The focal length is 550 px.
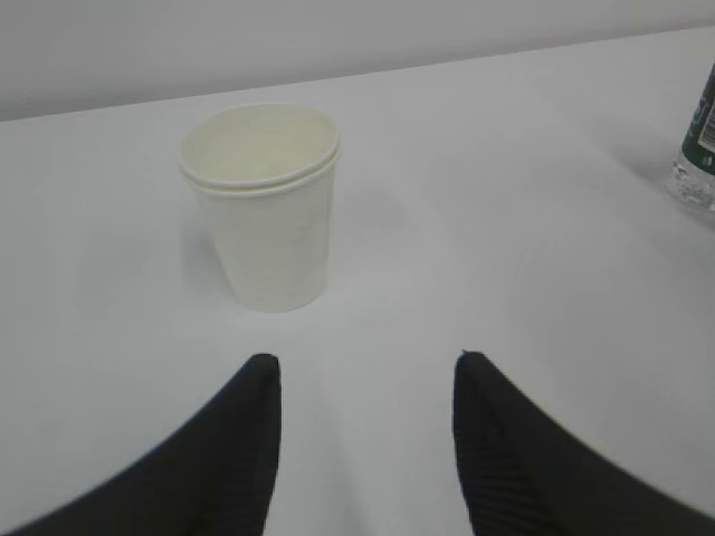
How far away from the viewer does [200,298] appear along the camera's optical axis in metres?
0.286

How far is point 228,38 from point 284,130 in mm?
245

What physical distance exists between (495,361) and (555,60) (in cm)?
37.7

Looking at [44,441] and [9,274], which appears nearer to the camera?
[44,441]

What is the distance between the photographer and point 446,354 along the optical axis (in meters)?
0.256

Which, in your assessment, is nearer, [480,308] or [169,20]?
[480,308]

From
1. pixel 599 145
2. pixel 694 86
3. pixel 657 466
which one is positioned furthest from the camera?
pixel 694 86

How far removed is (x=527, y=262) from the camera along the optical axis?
304 millimetres

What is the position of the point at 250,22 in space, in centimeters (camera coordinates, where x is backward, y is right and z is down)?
(-46.9, -9.0, -19.2)

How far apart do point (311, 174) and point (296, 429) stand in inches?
4.15

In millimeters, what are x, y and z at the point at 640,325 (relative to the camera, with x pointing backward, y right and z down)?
(-269, 137, 37)

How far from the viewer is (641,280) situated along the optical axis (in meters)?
0.293

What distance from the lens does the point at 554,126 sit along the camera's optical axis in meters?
0.424

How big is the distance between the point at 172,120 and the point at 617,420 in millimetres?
372

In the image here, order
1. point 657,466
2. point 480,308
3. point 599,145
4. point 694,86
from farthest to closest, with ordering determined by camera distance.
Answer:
point 694,86, point 599,145, point 480,308, point 657,466

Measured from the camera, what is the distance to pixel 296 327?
27.0 centimetres

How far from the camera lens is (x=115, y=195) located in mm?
358

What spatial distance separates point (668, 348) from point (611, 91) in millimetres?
289

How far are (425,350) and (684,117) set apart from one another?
1.055 ft

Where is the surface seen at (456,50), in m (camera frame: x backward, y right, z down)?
(-0.545, 0.097, -0.197)

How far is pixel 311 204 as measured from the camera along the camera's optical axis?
239mm

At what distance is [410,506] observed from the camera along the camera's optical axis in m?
0.202

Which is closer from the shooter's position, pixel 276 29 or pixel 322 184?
pixel 322 184
